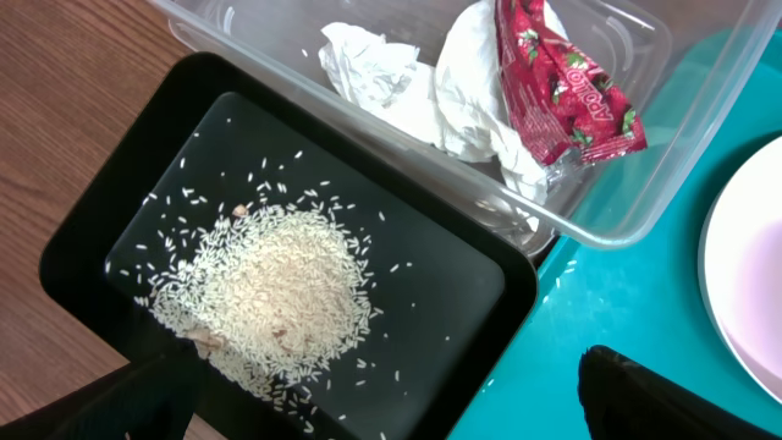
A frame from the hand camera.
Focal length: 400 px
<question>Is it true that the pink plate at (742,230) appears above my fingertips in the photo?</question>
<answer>yes</answer>
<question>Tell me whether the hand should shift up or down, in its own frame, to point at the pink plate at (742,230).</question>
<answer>down</answer>
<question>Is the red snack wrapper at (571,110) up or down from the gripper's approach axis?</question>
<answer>up</answer>
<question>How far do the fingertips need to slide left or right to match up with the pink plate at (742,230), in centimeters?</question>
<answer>right by 21.9 centimeters</answer>
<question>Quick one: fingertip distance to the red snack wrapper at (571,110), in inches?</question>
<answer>6.9 inches</answer>
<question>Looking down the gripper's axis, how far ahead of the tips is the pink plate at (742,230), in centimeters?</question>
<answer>14.8 centimeters</answer>
